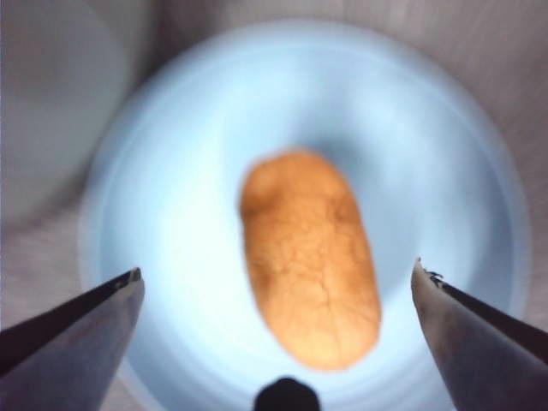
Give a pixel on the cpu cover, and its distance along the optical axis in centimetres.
Not in the image.
